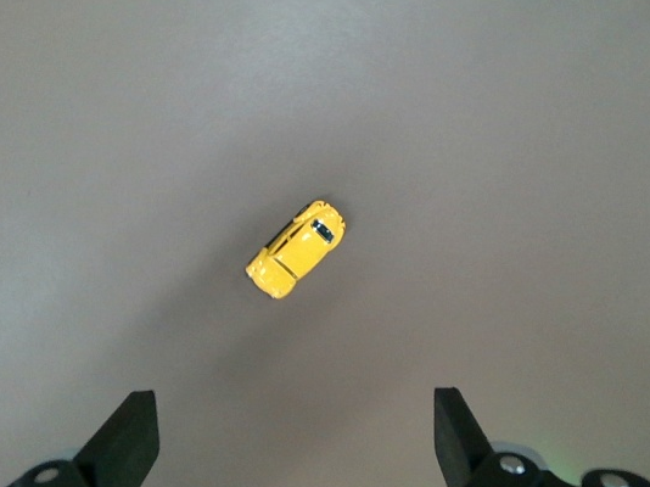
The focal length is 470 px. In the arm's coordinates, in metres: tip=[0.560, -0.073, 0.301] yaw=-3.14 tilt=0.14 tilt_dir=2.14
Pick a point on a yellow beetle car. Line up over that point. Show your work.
Yellow beetle car: pixel (314, 234)
Spot straight below the gripper: (290, 210)
Gap right in the image ≈ 0.022 m
Gap up in the image ≈ -0.017 m
Image right, in the arm's axes = (cos(yaw), sin(yaw)) = (cos(-3.14), sin(-3.14)) = (-1.000, -0.002)
Image up, in the arm's axes = (-sin(yaw), cos(yaw)) = (0.002, -1.000)
Move = gap right · image right + gap up · image up = 0.022 · (-1.000, -0.002) + (-0.017) · (0.002, -1.000) = (-0.022, 0.017) m
Target = tip + move = (0.560, -0.073) + (-0.022, 0.017) = (0.538, -0.056) m
Length of the move = √((-0.022)² + 0.017²) = 0.028 m
Lined up before moving (within 0.02 m)? 0.028 ≥ 0.02, so no
